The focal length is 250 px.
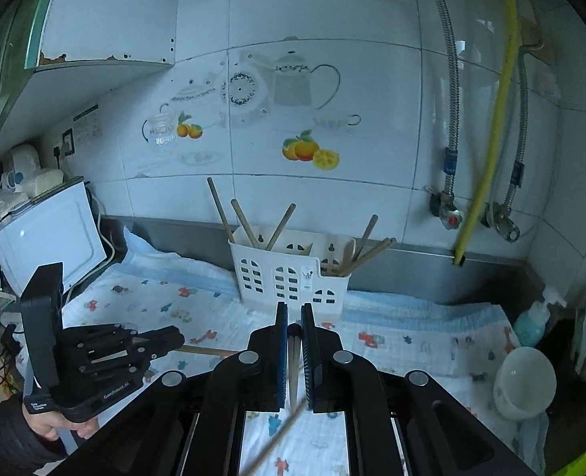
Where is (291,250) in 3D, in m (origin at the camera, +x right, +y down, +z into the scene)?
(-0.003, 0.021, 0.426)

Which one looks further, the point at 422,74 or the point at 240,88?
the point at 240,88

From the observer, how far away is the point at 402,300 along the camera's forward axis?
44.7 cm

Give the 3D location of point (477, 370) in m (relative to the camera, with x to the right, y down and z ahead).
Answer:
(0.310, 0.217, 0.280)

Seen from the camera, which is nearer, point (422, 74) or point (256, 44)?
point (422, 74)

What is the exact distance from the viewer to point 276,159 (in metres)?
0.423

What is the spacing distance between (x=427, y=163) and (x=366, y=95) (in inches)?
5.96

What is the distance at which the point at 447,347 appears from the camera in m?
0.338

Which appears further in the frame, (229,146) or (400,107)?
(229,146)

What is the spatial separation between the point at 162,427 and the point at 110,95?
70.2 centimetres

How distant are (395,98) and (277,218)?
1.011ft

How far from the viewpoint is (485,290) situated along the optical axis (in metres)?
0.402

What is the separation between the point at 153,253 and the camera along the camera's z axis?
542mm

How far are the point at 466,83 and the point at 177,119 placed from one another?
0.545 m

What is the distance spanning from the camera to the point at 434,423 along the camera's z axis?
0.044m

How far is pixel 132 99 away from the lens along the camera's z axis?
1.358 feet

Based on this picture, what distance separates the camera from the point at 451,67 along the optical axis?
24.0 cm

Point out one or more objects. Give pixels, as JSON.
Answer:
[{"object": "white appliance", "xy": [47, 236]}, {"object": "yellow hose", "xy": [491, 136]}]
